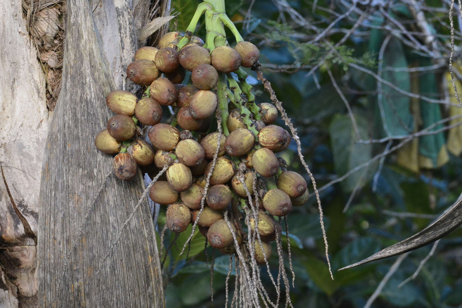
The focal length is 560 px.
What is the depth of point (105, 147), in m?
0.575
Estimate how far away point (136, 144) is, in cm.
57.3
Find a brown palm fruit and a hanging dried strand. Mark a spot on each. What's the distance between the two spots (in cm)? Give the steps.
Brown palm fruit: pixel (194, 56), depth ≈ 56.1 cm
Hanging dried strand: pixel (301, 160), depth ≈ 54.2 cm
Difference in the image plane ≈ 14.8 cm
Depth difference = 56.1 - 54.2 = 1.9 cm
Total distance = sqrt(difference in the image plane^2 + depth difference^2) = sqrt(14.8^2 + 1.9^2) = 14.9 cm
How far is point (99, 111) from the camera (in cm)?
59.6
